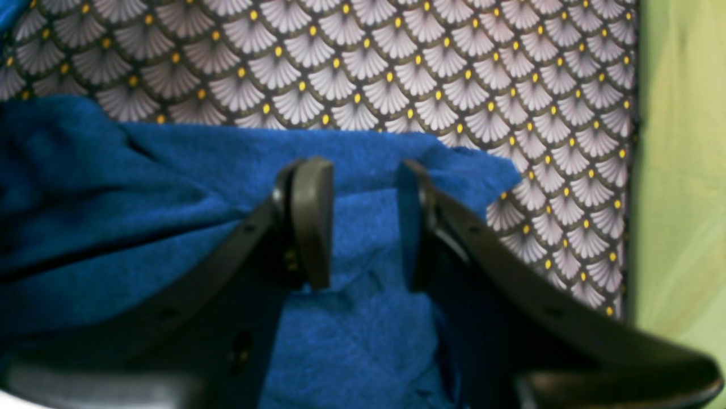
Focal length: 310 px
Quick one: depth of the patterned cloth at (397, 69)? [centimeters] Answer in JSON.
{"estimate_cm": 21.3}
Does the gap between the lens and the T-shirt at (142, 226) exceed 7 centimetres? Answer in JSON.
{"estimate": true}
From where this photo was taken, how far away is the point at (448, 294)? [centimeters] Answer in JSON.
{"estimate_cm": 8.6}
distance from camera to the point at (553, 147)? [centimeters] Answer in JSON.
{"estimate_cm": 23.4}
